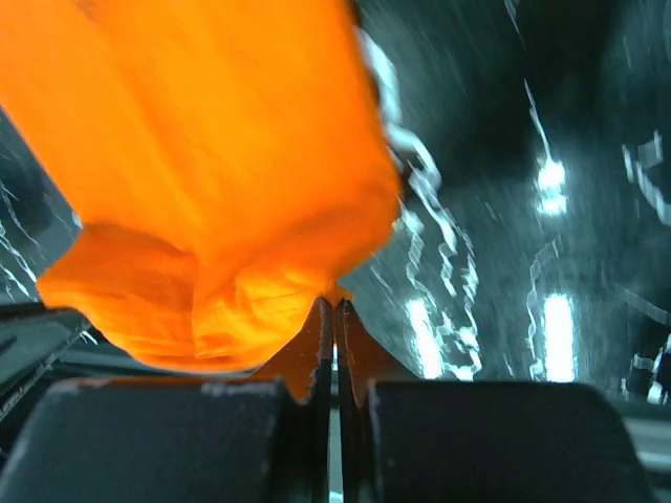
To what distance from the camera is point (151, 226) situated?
9.23 inches

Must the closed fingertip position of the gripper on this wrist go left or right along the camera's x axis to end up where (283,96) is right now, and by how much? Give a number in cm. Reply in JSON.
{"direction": "left", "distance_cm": 2.0}

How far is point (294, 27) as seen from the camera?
14.6cm

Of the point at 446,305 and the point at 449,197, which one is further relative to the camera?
the point at 446,305

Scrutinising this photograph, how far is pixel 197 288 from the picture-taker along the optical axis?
0.21 meters

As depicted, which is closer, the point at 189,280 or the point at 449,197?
the point at 449,197

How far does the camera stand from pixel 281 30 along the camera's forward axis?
0.484 feet

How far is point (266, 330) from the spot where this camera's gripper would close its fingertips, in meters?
0.05

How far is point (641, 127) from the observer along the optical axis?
13.0cm

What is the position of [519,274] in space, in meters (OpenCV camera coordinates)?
(0.077, 0.008, 0.176)

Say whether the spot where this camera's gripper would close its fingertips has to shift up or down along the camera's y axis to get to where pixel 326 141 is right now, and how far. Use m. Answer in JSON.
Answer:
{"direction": "up", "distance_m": 0.066}

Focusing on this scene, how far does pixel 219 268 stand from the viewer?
211mm

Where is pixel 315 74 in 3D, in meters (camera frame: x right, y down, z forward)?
(-0.009, -0.068, 0.153)

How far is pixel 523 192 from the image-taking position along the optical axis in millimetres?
156

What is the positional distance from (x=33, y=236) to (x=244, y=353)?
0.22m

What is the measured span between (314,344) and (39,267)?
13.01 inches

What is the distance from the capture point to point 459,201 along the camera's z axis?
0.17 meters

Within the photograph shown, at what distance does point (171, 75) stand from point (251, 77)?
40 millimetres

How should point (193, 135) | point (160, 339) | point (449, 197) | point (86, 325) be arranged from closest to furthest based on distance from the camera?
point (449, 197), point (193, 135), point (160, 339), point (86, 325)

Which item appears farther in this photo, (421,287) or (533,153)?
(421,287)

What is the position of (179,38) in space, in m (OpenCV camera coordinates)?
(-0.064, -0.088, 0.164)

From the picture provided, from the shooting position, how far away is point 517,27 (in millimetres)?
128

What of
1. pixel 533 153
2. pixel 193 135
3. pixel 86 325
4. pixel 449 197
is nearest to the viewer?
pixel 533 153

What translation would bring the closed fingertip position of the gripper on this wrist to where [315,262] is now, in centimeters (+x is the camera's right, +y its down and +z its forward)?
(-0.8, -1.7, 1.4)

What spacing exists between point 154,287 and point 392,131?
149mm

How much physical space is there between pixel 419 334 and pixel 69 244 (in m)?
0.25

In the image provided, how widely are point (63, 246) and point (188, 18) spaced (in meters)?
0.22
